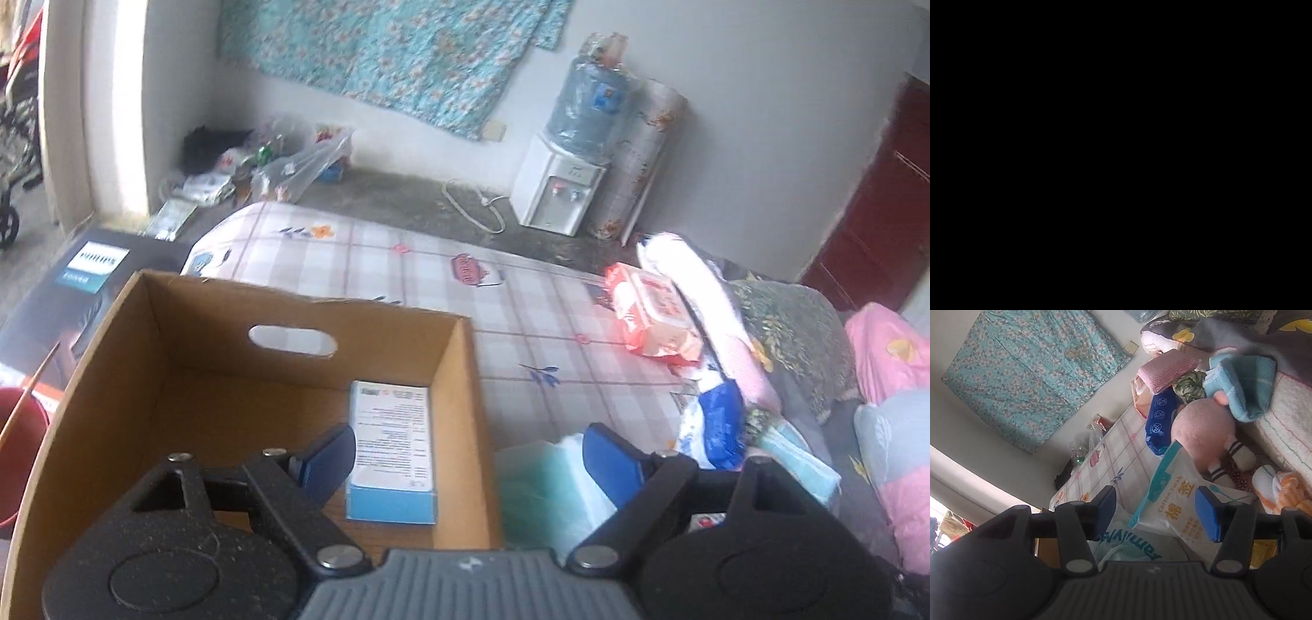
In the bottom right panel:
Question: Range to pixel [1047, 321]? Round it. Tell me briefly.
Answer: 162 centimeters from the camera.

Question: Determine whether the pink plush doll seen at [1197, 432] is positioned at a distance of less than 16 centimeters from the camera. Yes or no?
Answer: No

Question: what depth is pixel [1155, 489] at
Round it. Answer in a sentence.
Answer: I'd estimate 30 centimeters.

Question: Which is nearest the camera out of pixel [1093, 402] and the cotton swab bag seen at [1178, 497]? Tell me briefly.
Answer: Should be the cotton swab bag seen at [1178, 497].

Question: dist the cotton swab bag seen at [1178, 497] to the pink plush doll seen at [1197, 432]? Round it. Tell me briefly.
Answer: Approximately 8 centimeters.

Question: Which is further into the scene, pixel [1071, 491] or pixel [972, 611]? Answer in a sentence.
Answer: I'd go with pixel [1071, 491].

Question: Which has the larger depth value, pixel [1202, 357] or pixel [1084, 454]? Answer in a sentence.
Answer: Pixel [1084, 454], it's more distant.

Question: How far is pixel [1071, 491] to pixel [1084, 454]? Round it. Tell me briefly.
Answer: approx 128 centimeters

